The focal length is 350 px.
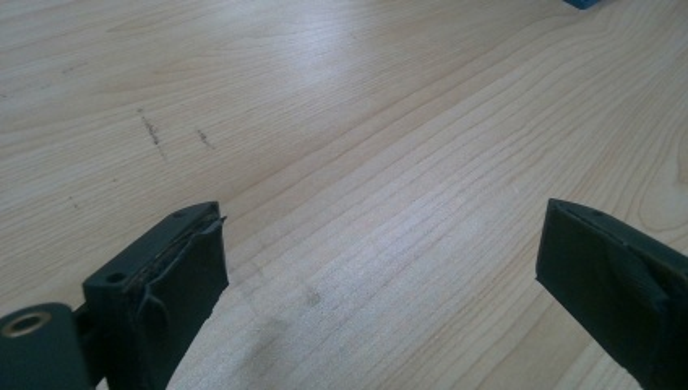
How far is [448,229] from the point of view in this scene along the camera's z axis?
0.160m

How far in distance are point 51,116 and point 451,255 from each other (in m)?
0.215

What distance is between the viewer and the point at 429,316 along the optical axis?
0.453 ft

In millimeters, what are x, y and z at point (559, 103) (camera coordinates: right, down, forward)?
(130, -56, 212)

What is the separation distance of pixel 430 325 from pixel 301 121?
121 mm

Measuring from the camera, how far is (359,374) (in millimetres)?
126

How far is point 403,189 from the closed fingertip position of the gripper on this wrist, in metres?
0.061

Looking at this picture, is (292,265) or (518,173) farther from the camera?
(518,173)

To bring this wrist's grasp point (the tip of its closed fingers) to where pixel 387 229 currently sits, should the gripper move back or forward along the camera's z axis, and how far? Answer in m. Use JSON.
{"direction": "forward", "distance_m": 0.045}

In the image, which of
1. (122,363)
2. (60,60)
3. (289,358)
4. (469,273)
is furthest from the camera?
(60,60)

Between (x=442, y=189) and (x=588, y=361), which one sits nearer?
(x=588, y=361)

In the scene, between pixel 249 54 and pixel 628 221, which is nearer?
pixel 628 221

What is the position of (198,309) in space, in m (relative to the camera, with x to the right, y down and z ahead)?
(-0.034, 0.026, 0.081)

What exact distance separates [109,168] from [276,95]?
0.305 ft

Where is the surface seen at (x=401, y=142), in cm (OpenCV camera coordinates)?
(3.0, -2.8, 18.7)

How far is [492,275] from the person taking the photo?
149 mm

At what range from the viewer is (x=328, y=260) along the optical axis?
14.9 cm

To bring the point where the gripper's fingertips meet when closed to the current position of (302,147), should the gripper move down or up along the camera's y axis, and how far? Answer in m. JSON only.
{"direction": "up", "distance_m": 0.032}

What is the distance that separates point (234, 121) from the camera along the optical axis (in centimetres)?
19.0

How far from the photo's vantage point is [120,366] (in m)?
0.061

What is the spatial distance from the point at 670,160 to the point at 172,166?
0.263m

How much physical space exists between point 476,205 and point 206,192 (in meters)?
0.127

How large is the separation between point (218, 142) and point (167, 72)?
6.7 cm

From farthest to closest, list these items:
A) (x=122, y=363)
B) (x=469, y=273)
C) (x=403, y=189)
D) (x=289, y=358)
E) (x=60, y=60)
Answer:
(x=60, y=60)
(x=403, y=189)
(x=469, y=273)
(x=289, y=358)
(x=122, y=363)

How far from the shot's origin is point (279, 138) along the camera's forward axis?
0.604ft

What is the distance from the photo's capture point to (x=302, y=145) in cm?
18.3

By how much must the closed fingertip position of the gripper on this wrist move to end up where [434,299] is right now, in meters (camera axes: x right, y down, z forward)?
(0.026, 0.035, 0.028)
